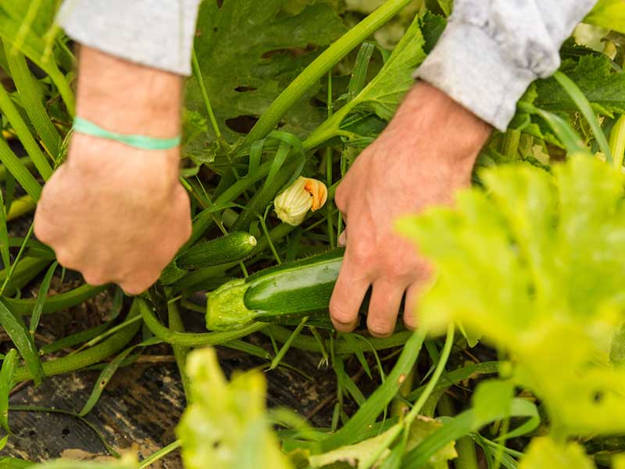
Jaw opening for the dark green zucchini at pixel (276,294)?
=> roughly 3.9 cm
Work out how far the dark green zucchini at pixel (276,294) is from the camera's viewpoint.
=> roughly 77.8 cm
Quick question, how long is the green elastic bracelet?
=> roughly 5.7 cm
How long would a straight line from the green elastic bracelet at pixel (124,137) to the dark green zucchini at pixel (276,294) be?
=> roughly 21.4 cm
